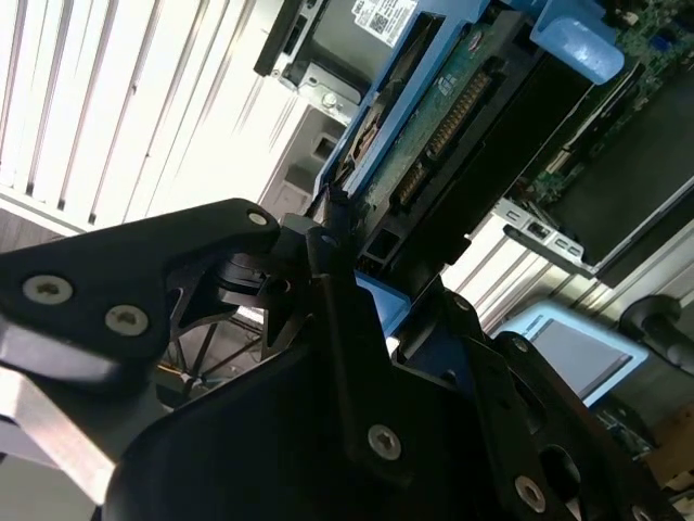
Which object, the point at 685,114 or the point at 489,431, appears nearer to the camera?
the point at 489,431

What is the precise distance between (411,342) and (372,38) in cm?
25.0

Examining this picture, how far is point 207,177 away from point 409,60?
0.409 meters

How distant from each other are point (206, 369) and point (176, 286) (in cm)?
153.9

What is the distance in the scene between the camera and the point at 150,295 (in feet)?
0.243

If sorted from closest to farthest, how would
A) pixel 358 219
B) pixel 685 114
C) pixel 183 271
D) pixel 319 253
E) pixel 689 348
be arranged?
pixel 183 271
pixel 319 253
pixel 358 219
pixel 685 114
pixel 689 348

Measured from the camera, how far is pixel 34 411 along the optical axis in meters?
0.063

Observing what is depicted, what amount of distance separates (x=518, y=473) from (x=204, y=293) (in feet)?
0.247

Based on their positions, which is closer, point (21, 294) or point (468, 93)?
point (21, 294)

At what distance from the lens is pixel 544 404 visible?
102 millimetres

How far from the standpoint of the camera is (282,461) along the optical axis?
0.062 metres

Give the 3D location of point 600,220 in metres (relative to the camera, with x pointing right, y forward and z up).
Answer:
(0.249, 0.416, 0.037)

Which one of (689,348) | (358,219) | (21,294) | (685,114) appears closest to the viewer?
(21,294)

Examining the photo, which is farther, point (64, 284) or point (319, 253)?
point (319, 253)

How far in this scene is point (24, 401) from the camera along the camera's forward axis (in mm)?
64

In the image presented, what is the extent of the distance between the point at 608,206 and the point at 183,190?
0.477 metres

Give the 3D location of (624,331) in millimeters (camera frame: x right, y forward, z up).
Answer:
(416, 634, -109)

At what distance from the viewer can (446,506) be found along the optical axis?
6.7 cm

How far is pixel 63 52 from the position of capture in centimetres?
45.7

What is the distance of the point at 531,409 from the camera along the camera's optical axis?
104mm

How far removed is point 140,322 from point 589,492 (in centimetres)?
9.1

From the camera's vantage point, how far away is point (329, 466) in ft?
0.209

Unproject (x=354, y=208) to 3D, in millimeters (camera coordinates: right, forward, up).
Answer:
(3, 150, 17)
